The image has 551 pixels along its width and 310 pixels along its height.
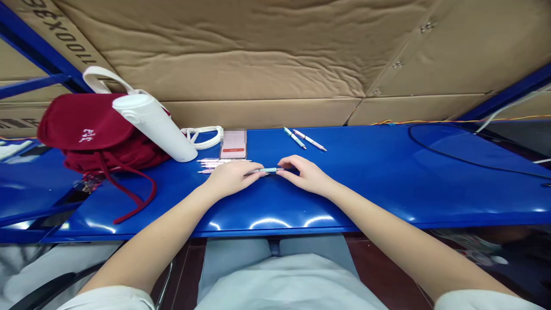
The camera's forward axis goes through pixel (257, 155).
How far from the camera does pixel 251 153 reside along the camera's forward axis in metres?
0.399

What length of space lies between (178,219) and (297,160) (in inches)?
9.69

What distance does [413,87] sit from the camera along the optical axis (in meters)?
0.398

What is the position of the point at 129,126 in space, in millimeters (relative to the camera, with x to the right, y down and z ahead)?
(-260, -79, 275)

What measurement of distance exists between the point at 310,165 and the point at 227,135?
30.0cm

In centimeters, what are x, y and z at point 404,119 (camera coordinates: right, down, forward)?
(53.8, -17.7, 49.7)

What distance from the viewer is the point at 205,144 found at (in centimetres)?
42.1

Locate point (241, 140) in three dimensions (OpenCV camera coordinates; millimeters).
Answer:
(-54, -66, 439)

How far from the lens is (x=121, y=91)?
14.07 inches

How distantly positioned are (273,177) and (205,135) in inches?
13.04

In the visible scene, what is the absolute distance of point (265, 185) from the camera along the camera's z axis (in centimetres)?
29.8

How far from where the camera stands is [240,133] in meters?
0.462

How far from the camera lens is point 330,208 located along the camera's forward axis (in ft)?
0.914

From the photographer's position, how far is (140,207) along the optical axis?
0.287 m

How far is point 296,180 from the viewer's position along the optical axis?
0.269 m
